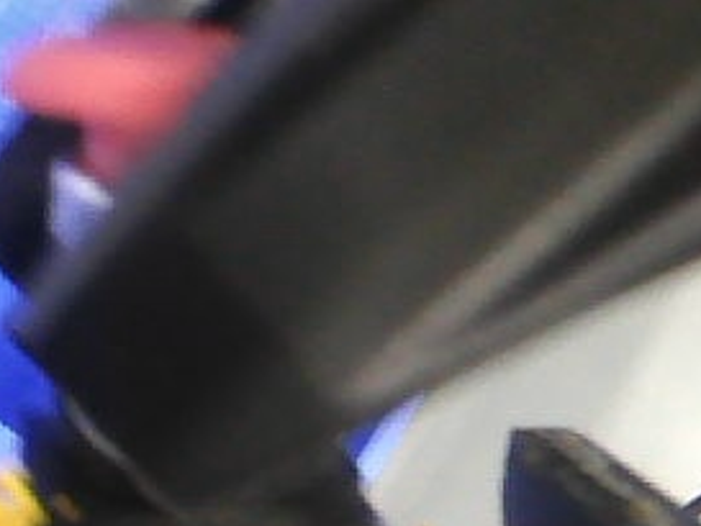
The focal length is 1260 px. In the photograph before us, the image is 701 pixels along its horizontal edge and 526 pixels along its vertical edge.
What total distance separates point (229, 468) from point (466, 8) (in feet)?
0.123

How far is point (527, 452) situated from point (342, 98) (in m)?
0.043

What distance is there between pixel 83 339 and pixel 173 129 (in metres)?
0.018

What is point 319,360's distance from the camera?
0.089 metres

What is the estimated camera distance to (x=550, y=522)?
109 millimetres

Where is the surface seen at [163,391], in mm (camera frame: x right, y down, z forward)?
(-14, 10, 94)

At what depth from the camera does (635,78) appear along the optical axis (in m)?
0.090

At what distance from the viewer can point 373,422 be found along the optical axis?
9.2 cm

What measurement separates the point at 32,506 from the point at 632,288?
54 millimetres

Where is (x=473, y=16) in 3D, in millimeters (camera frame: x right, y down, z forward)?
(8, -16, 85)

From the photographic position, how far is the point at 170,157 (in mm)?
87

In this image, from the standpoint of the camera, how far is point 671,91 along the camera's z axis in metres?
0.091

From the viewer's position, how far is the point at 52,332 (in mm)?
94

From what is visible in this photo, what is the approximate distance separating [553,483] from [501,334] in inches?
0.94

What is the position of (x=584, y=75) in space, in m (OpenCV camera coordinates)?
(0.016, -0.013, 0.089)

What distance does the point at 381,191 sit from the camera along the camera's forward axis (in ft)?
0.285

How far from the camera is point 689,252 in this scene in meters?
0.090
